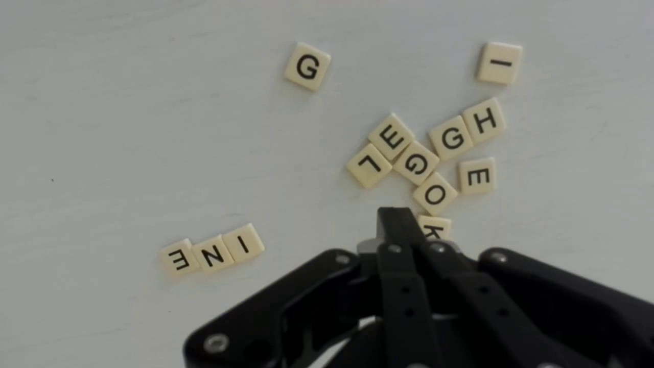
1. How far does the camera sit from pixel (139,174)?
205 mm
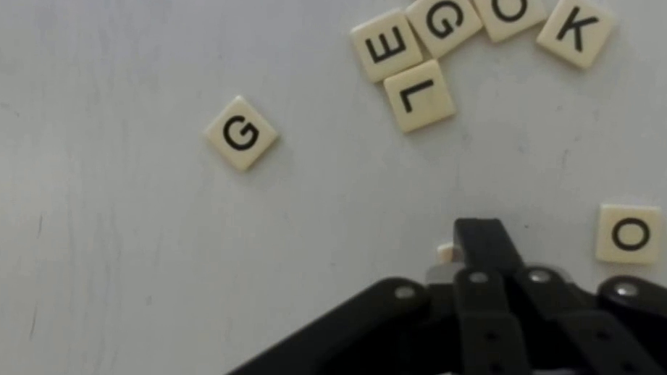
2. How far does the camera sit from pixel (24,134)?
196 mm
